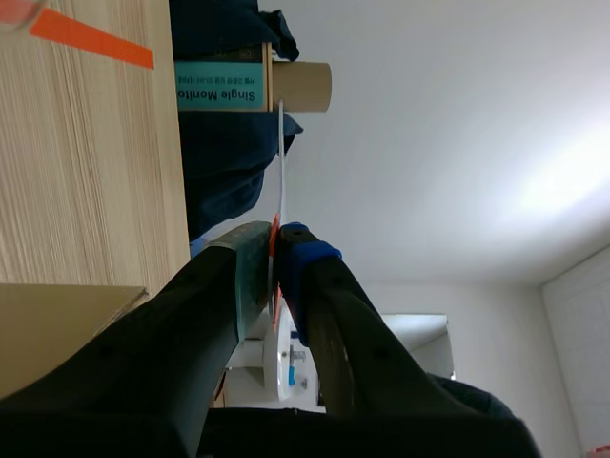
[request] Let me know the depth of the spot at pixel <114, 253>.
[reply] The spot at pixel <114, 253> is at a depth of 0.34 m.
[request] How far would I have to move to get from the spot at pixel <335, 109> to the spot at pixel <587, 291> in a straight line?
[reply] The spot at pixel <335, 109> and the spot at pixel <587, 291> are 1.78 m apart.
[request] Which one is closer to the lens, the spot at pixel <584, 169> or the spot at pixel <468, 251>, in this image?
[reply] For the spot at pixel <584, 169> versus the spot at pixel <468, 251>, closer to the camera is the spot at pixel <584, 169>.
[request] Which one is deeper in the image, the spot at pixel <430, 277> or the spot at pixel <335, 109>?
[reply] As for the spot at pixel <335, 109> and the spot at pixel <430, 277>, the farther away is the spot at pixel <430, 277>.
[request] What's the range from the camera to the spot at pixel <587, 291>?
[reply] Along the camera's viewing axis, the spot at pixel <587, 291> is 1.99 m out.
